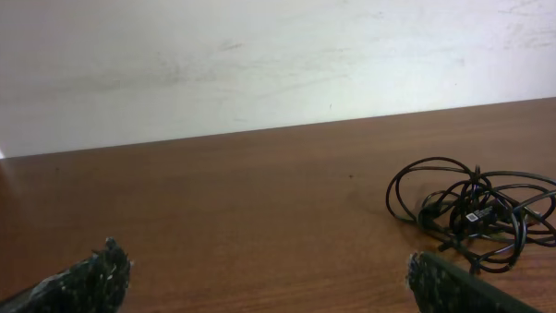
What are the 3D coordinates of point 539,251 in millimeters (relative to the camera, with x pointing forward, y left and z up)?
(301, -266, -97)

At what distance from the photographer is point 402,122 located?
604 mm

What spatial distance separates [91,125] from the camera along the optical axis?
0.61m

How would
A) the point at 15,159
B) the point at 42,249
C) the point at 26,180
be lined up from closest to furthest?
the point at 42,249, the point at 26,180, the point at 15,159

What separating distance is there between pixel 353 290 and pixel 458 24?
0.55 m

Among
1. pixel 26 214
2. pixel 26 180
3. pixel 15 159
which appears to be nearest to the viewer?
pixel 26 214

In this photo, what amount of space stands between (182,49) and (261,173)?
0.28 metres

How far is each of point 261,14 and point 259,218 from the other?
368mm

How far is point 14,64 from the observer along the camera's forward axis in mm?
545

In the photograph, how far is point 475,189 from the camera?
0.30 m

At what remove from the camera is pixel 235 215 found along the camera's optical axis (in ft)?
1.29

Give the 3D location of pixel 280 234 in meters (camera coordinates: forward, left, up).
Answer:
(0.354, -0.003, -0.093)

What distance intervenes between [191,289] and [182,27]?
446 mm

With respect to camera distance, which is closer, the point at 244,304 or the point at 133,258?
the point at 244,304

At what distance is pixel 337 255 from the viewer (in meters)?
0.32

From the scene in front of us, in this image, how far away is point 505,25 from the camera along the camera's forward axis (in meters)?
0.57

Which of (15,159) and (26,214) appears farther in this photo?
(15,159)

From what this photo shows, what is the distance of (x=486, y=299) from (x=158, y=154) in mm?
575

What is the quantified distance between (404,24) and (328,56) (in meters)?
0.15

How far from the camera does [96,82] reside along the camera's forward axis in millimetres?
571

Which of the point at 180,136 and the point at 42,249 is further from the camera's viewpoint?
the point at 180,136

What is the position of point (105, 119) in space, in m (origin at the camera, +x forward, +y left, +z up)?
(0.606, 0.350, 0.075)

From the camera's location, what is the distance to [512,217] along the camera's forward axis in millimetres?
274
